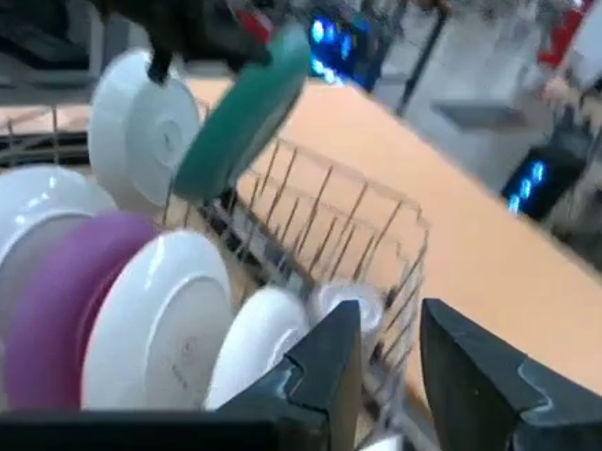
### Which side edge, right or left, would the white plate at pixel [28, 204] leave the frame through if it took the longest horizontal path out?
right

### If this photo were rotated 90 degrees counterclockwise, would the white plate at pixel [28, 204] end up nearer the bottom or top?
bottom

